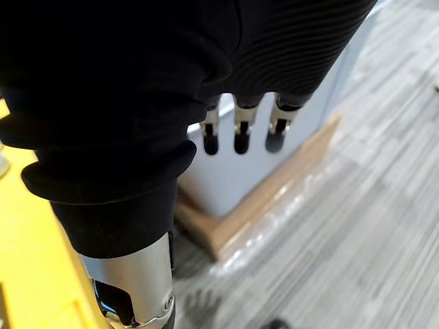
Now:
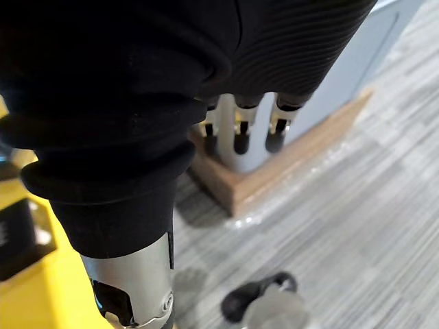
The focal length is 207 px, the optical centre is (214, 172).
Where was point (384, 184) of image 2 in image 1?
[370, 205]
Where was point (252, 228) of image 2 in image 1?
[239, 272]
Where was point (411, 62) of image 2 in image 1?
[376, 80]
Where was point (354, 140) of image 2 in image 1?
[333, 163]
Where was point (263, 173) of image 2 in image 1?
[242, 212]
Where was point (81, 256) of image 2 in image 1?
on the gripper
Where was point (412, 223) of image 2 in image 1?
[406, 245]
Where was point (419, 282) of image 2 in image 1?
[423, 310]
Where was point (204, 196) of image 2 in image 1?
[186, 240]
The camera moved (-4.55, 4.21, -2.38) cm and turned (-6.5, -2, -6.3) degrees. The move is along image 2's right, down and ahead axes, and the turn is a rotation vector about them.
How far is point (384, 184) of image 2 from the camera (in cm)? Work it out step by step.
Same point in image 1: (370, 205)
Lens distortion: small
Without the rotation = (370, 205) rotated by (6.5, 2, 6.3) degrees = (376, 199)
Parallax in y = 199 - 184 = 15 px
Pixels from centre = 199 - 172 = 27 px
Depth = (focal length * move down - pixels from centre * move ahead) / parallax = (207 * 4.21 - 27 * (-2.38)) / 15 = (871.47 - (-64.26)) / 15 = 935.73 / 15 = 62.4 cm
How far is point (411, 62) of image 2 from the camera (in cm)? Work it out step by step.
Same point in image 1: (376, 80)
Lens distortion: too large to triangulate
Depth ≈ 83.8 cm
